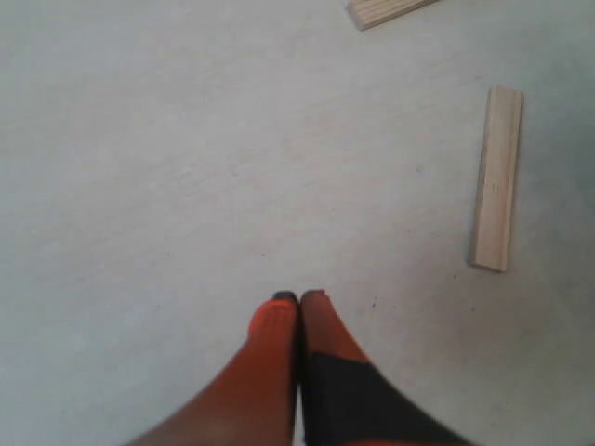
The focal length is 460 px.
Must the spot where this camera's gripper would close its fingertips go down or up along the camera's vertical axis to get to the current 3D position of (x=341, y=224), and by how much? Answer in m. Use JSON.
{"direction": "up", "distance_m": 0.021}

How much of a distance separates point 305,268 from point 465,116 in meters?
0.127

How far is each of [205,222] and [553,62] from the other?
0.751 feet

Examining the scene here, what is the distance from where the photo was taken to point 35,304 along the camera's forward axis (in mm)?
202

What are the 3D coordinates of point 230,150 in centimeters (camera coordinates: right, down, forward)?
(-3.4, -2.7, 23.6)

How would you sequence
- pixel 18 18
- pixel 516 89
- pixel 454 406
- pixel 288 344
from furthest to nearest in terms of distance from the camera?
1. pixel 516 89
2. pixel 18 18
3. pixel 454 406
4. pixel 288 344

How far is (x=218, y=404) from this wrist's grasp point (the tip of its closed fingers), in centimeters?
5.3

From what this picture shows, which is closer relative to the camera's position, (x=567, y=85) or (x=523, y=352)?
(x=523, y=352)

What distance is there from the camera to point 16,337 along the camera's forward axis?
0.197m

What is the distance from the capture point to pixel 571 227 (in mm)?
249

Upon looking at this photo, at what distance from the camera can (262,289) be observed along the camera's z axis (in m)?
0.219

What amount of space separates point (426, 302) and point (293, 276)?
0.219 ft

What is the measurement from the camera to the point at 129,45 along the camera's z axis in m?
0.244

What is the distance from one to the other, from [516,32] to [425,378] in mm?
212

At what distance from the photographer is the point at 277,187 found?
0.234 meters

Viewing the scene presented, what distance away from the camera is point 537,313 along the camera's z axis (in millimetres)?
232

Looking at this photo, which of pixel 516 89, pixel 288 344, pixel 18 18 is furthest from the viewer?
pixel 516 89

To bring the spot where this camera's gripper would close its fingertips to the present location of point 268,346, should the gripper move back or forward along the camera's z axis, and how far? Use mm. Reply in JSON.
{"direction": "back", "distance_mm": 32}

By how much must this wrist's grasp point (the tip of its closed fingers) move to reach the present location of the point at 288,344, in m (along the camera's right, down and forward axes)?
(-0.003, -0.004, -0.031)

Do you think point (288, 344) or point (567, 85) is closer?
point (288, 344)

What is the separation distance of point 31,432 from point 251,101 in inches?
7.08

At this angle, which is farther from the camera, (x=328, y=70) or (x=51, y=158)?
(x=328, y=70)

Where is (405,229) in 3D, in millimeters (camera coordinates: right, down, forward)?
(56, 14, 236)

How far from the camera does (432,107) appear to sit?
0.259 m

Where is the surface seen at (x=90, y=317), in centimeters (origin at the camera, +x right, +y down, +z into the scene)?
(-9.1, 5.1, 20.4)

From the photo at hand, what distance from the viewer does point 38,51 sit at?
0.770 feet

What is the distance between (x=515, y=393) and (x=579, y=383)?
35mm
